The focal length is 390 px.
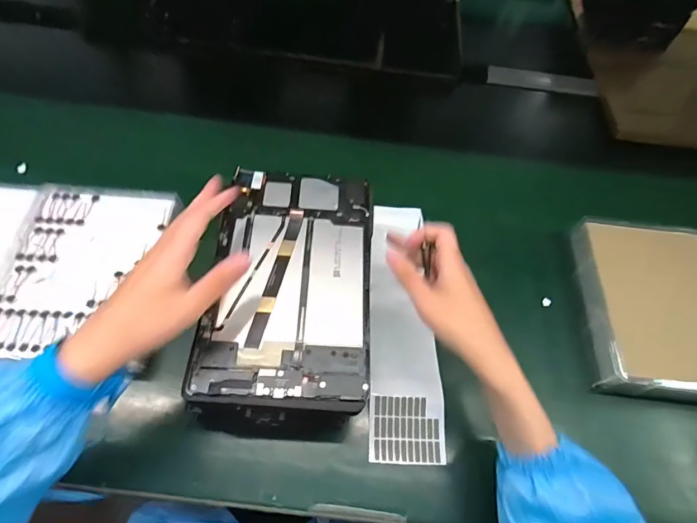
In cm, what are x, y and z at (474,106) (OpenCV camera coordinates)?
(29.4, -36.3, 92.3)

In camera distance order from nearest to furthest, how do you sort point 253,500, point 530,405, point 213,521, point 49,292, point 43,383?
point 43,383 < point 530,405 < point 253,500 < point 49,292 < point 213,521

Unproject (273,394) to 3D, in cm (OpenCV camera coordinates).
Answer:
(-6.2, 10.9, 32.5)

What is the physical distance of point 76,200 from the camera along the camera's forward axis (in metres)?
0.49

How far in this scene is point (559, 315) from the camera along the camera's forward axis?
49.7cm

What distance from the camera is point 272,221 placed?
1.340 feet

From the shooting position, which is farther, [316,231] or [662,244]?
[662,244]

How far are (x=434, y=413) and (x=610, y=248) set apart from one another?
435mm

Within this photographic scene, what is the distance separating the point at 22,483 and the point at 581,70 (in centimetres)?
98.3

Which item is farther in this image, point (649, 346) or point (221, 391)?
point (649, 346)

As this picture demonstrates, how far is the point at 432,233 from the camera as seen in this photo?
38.8 centimetres

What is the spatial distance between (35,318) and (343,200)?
0.35m

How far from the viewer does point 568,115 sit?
769 millimetres

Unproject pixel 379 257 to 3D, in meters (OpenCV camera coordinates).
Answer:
(0.037, -0.006, 0.475)

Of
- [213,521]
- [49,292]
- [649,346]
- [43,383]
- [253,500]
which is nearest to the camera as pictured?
[43,383]

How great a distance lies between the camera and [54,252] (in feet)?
1.49

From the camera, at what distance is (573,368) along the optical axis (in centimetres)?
47.8

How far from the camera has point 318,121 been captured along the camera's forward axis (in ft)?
2.73

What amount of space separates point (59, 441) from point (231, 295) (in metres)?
0.16

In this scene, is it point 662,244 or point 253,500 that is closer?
point 253,500

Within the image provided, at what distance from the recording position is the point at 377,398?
423mm

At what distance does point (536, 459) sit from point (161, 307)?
1.038 ft

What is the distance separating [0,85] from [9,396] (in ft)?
3.16
